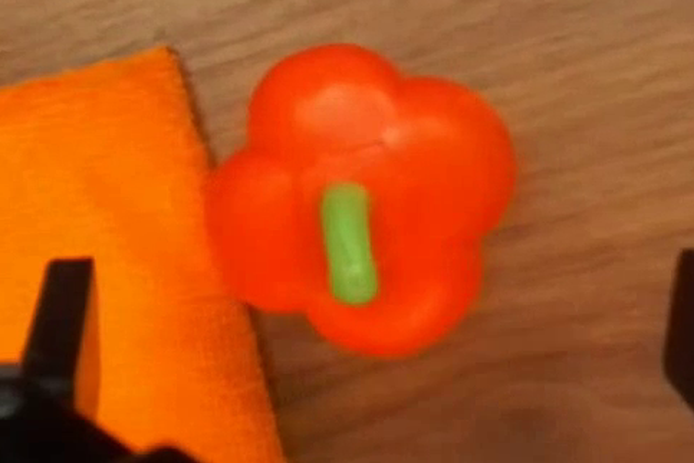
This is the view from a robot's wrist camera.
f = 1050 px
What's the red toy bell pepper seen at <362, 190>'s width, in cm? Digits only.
4.2

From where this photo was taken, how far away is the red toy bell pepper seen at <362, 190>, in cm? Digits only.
15.8

